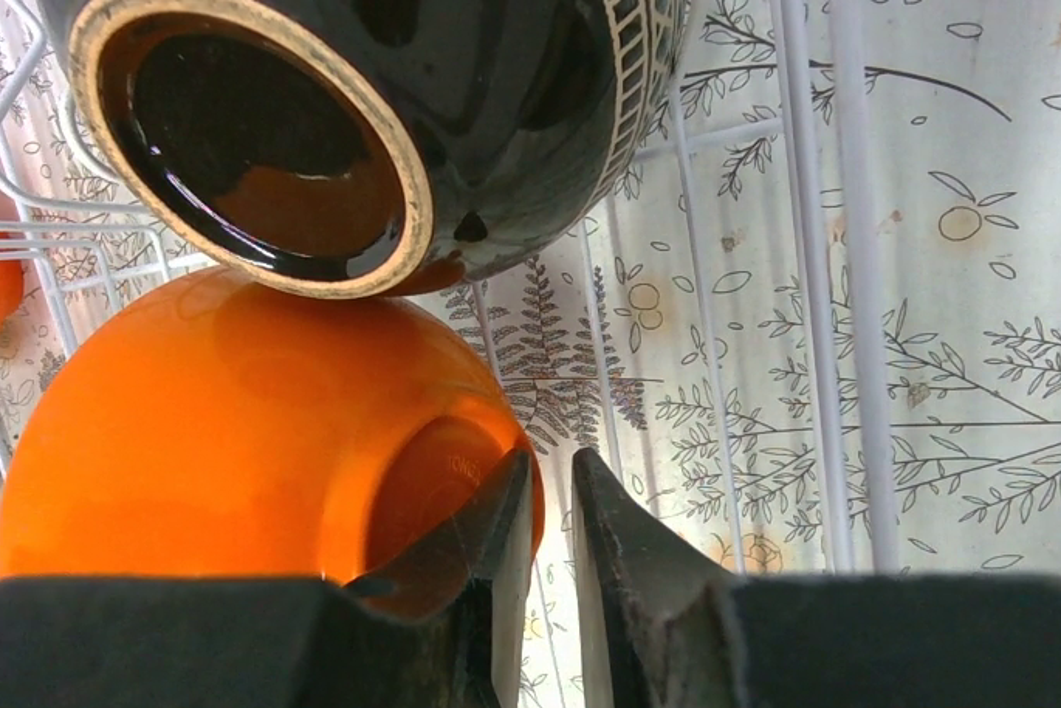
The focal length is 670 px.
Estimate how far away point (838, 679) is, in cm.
3.1
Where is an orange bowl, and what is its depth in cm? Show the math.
Location: (267, 429)
Edges: (32, 420), (521, 429)
Apparent span = sqrt((521 - 32)^2 + (429 - 420)^2) = 489 px
Actual span ≈ 9.0 cm
Distance = focal length * actual span / apparent span = 670 * 9.0 / 489 = 12.3 cm
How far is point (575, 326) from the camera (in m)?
0.200
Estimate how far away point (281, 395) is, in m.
0.115
